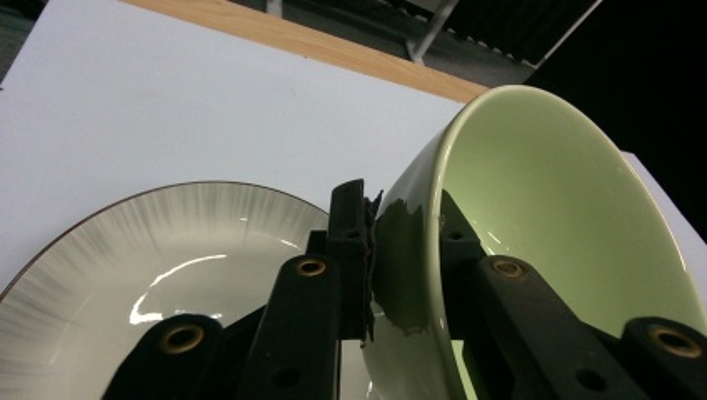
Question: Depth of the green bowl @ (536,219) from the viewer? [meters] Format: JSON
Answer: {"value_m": 0.181}

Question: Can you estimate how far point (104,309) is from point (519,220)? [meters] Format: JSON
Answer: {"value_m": 0.203}

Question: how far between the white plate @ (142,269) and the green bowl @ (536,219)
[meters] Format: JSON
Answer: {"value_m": 0.199}

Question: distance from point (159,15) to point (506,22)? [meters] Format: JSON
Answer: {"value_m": 2.439}

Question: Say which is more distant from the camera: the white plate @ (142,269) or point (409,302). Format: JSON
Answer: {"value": "white plate @ (142,269)"}

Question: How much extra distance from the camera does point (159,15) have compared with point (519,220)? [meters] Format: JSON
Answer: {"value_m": 0.126}

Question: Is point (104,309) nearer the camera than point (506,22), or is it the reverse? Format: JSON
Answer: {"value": "point (104,309)"}

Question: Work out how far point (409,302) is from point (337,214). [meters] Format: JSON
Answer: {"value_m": 0.028}

